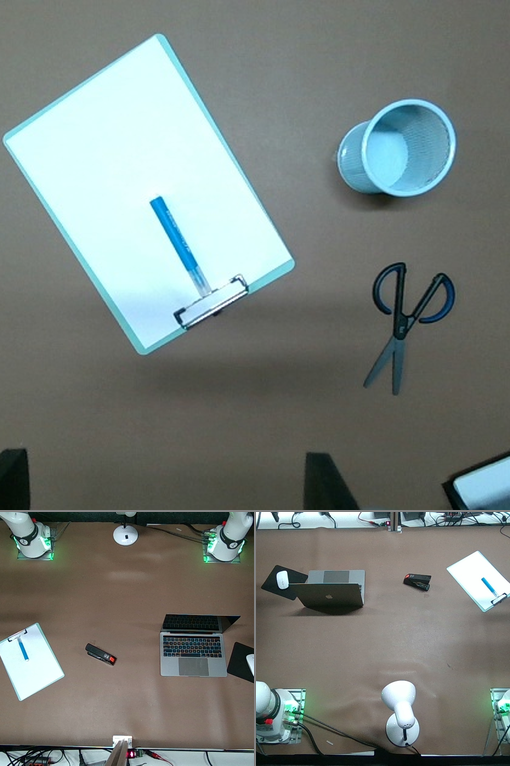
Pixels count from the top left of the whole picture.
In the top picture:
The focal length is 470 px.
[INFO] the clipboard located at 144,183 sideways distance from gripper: 2.1 inches left
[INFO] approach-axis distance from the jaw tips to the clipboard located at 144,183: 16.0 inches
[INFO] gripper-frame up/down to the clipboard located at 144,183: 5.6 inches up
